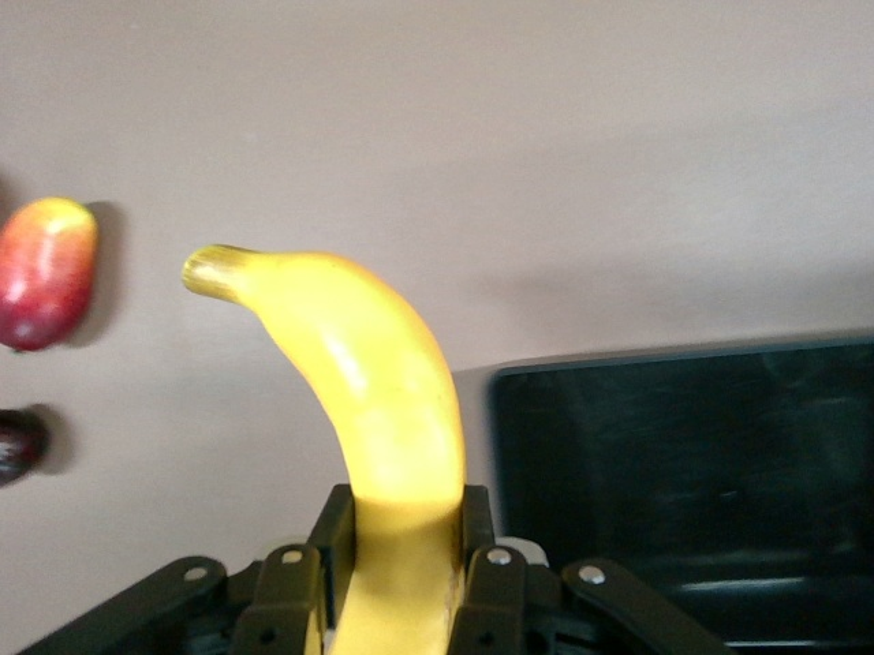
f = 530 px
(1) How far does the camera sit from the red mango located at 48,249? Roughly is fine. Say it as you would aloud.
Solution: Thirty-eight centimetres.
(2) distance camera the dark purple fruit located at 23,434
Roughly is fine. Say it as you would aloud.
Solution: Forty-one centimetres.
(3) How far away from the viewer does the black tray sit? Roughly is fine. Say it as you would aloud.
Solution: Thirty-seven centimetres.
